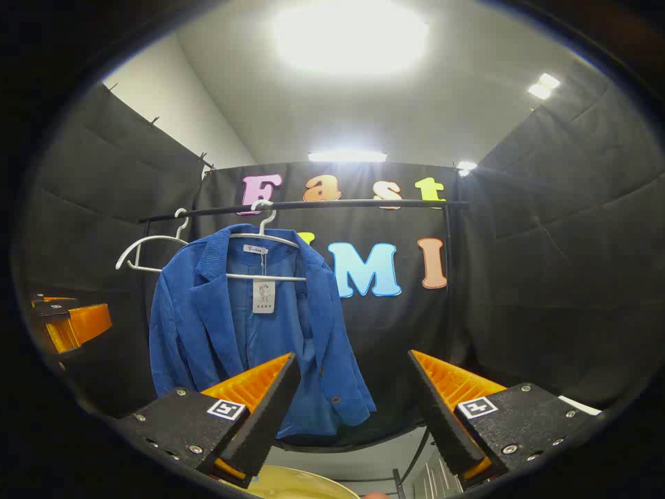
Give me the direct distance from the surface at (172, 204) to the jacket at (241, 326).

111.4 centimeters

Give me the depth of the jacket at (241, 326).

42.0 centimeters

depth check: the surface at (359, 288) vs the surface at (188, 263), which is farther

the surface at (359, 288)

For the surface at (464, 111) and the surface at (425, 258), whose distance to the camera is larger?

the surface at (464, 111)

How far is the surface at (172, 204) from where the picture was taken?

105.7 centimeters

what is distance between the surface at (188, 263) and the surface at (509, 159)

128.6 centimeters

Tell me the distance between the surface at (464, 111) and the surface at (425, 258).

223.5 centimeters

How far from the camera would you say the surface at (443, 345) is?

93.6 centimeters

